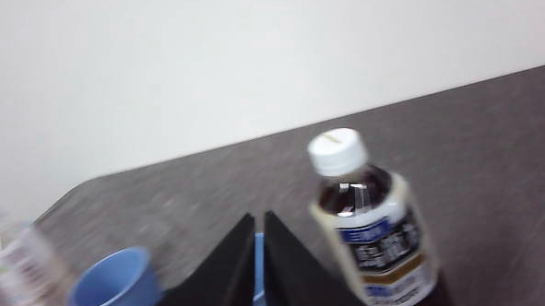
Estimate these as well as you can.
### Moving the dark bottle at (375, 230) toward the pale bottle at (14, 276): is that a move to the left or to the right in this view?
Left.

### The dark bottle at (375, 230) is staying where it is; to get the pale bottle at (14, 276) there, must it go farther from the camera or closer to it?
Closer.

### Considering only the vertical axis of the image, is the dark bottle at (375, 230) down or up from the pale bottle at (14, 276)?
Up.

